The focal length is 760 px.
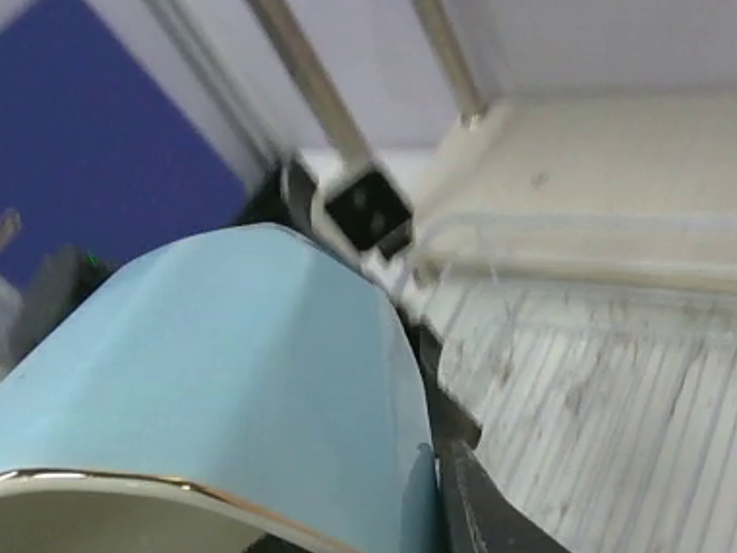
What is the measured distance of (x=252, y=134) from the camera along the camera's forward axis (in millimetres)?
1010

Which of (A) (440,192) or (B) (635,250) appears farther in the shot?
(A) (440,192)

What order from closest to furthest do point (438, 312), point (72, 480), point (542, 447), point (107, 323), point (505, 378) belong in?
point (72, 480)
point (107, 323)
point (542, 447)
point (505, 378)
point (438, 312)

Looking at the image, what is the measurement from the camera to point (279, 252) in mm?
159

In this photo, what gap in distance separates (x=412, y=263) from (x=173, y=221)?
330 mm

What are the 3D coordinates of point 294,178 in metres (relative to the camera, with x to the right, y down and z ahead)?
(-0.034, -0.045, 0.366)

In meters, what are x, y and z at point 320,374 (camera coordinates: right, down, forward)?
(-0.008, 0.017, 0.128)

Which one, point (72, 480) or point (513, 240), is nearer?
point (72, 480)

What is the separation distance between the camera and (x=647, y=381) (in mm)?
535

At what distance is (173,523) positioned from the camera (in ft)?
0.465

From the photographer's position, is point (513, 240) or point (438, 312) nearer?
point (513, 240)

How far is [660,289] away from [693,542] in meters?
0.177

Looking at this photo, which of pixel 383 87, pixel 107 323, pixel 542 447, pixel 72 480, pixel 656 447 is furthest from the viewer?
pixel 383 87

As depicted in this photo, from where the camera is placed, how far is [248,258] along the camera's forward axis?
0.154 meters

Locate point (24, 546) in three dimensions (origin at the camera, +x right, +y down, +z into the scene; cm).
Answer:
(-5.8, 4.6, 12.7)

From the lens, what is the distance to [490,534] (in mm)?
91

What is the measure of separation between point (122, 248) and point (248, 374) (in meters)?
0.738

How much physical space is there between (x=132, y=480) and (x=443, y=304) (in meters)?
0.604

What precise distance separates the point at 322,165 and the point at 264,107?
10.7 centimetres

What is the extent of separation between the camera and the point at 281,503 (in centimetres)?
9.5

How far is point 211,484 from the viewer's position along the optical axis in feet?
0.311

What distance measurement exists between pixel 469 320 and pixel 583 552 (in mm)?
242

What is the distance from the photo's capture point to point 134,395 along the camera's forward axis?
4.25 inches
